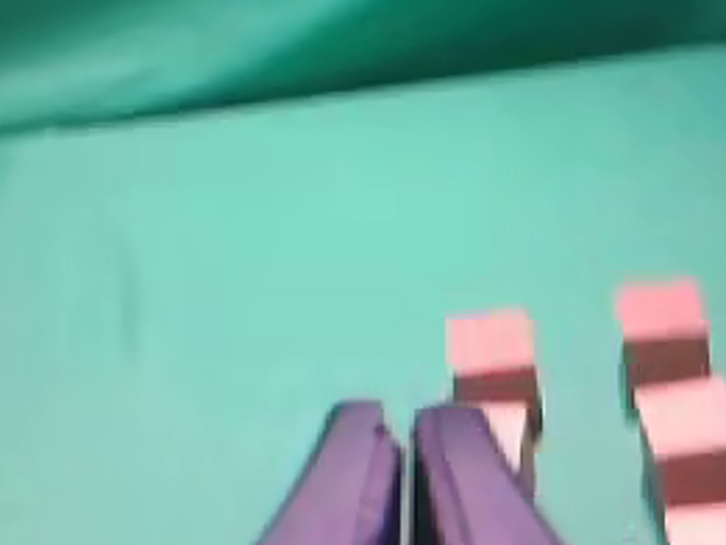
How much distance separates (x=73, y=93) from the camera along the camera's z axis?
0.742 m

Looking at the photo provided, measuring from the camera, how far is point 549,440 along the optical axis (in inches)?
18.29

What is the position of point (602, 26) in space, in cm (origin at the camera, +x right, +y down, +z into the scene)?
(12.6, -12.9, 70.8)

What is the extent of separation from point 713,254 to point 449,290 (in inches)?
4.09

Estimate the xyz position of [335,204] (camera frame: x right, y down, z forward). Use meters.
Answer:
(-0.013, -0.031, 0.614)

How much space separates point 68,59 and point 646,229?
0.348m

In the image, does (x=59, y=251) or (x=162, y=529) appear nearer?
(x=162, y=529)

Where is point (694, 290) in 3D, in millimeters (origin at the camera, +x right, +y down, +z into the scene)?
(118, 6, 486)

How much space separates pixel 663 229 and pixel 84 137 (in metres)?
0.318

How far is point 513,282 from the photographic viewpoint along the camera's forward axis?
0.539 meters

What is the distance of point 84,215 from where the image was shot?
0.647 metres

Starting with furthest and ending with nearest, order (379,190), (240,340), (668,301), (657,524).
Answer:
(379,190)
(240,340)
(668,301)
(657,524)

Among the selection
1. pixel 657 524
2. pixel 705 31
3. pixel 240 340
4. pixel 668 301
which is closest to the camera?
pixel 657 524

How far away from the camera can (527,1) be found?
70.0 centimetres

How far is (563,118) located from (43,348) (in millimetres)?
257

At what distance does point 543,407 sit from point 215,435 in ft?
0.384

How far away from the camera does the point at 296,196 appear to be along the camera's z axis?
0.625m

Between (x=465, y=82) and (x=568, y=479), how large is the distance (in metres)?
0.298

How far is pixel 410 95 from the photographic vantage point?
689 mm

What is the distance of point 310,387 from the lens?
51.1cm

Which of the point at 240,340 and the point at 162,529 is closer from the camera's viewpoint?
the point at 162,529

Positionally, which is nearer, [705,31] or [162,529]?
[162,529]

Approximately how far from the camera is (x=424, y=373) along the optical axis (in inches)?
19.84
